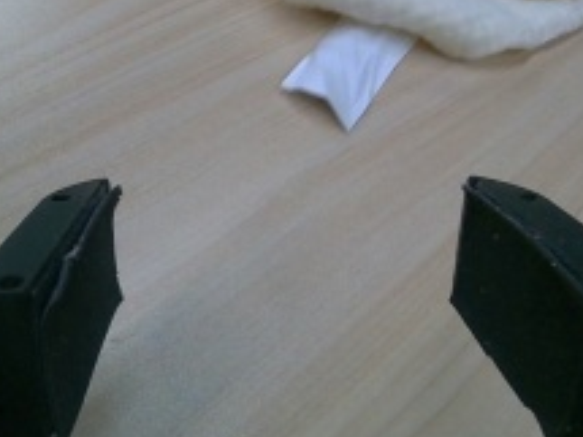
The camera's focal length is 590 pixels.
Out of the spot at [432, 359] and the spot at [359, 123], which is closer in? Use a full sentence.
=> Measured from the camera, the closer of the spot at [432, 359] and the spot at [359, 123] is the spot at [432, 359].
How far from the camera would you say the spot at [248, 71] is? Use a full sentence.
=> The z-distance from the camera to the spot at [248, 71] is 19.0 cm.
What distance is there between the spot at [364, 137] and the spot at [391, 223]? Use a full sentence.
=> Going straight from the spot at [364, 137] to the spot at [391, 223] covers 3.2 cm.
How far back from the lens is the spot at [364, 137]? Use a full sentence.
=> The depth of the spot at [364, 137] is 18.9 cm.
